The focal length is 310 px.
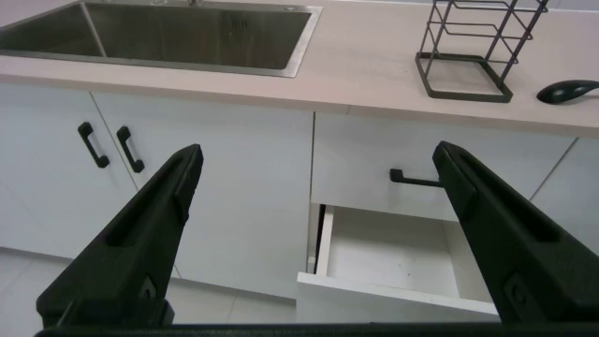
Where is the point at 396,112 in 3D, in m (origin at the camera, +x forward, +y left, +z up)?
(0.418, -0.133, 0.082)

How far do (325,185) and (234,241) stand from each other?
294 millimetres

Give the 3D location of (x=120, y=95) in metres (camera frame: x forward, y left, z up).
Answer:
(0.493, 0.288, 0.126)

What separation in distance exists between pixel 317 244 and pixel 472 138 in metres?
0.389

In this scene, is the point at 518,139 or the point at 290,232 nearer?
the point at 518,139

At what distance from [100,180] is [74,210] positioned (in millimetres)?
179

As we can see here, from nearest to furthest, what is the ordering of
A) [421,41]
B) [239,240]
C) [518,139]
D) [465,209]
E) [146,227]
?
[146,227]
[465,209]
[518,139]
[421,41]
[239,240]

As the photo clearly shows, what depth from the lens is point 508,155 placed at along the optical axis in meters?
0.455

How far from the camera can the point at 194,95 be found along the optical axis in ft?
1.492

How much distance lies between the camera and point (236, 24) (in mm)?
806

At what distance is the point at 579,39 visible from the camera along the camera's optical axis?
649 millimetres

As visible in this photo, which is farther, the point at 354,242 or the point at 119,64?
the point at 354,242

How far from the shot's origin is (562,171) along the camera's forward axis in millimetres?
458

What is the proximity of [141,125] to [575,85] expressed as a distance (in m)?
0.666

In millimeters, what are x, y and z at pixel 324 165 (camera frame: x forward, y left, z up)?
(523, -43, 13)

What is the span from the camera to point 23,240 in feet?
2.994

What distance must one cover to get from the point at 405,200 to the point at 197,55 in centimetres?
69.7

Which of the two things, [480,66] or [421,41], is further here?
[421,41]

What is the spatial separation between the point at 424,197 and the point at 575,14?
0.741 metres

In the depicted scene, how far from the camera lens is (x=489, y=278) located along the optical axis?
0.314 feet

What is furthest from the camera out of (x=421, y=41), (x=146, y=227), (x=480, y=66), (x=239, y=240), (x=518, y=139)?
(x=239, y=240)

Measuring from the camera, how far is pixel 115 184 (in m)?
0.655

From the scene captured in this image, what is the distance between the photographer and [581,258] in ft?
0.240
